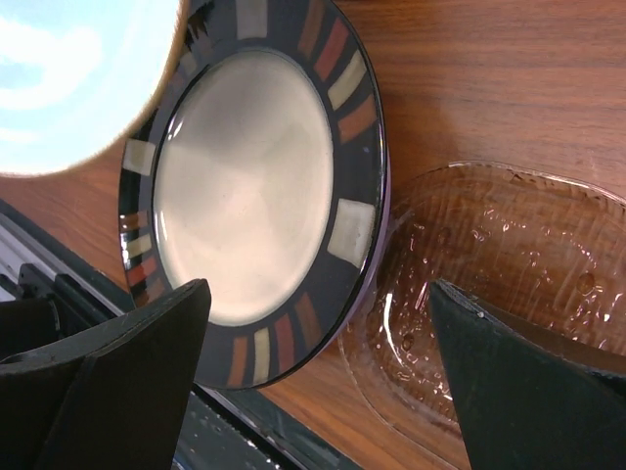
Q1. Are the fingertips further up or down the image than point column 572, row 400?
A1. up

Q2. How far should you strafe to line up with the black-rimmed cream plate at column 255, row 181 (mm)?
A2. left 37 mm

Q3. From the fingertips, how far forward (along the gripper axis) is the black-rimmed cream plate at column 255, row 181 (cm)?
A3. around 8.8 cm

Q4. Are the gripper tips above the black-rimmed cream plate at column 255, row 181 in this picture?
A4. no

